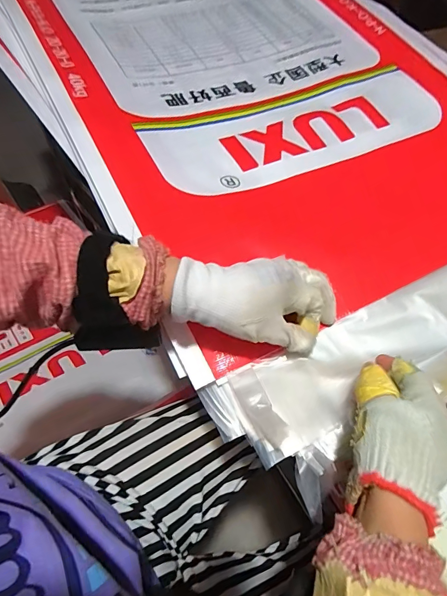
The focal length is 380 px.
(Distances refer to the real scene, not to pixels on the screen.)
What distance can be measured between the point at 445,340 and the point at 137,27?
67.0 cm

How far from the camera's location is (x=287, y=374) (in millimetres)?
342

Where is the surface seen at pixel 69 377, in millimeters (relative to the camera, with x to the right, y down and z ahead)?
(-316, 177, 860)

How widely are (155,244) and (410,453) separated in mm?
231

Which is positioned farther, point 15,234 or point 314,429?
point 314,429

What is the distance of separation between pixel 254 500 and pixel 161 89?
0.930m

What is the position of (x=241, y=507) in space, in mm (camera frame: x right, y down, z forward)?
(56, 557, 961)

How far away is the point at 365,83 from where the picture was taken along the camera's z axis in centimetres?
56.4

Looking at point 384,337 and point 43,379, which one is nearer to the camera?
point 384,337

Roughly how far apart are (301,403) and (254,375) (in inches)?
1.96

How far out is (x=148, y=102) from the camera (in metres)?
0.538

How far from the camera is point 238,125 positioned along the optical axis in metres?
0.523

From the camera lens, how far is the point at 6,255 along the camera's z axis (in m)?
0.279

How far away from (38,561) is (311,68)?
2.188 ft

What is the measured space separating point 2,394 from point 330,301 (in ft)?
2.592

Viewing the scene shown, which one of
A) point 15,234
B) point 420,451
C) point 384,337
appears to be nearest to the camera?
point 420,451

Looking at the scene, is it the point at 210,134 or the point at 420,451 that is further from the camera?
the point at 210,134

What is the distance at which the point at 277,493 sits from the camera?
0.953 metres

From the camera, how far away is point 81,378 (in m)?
0.854

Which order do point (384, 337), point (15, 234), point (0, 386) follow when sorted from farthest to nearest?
point (0, 386) > point (384, 337) > point (15, 234)

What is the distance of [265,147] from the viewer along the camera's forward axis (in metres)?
0.491

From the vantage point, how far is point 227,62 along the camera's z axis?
61.4 cm

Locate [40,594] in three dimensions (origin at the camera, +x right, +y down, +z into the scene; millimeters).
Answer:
(-89, 150, 195)
